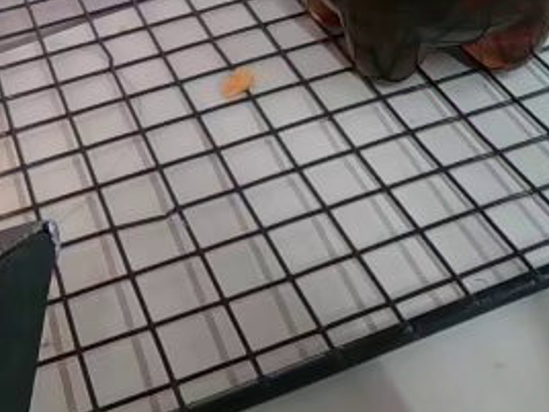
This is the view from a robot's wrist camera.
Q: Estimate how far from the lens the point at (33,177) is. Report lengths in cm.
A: about 18.1 centimetres
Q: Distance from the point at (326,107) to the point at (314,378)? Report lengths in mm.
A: about 75 millimetres
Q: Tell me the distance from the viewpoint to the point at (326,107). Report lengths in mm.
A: about 193 millimetres
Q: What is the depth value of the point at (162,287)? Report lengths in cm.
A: about 15.6 centimetres
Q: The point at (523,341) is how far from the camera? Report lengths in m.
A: about 0.144 metres
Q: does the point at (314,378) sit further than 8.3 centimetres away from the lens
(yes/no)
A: yes
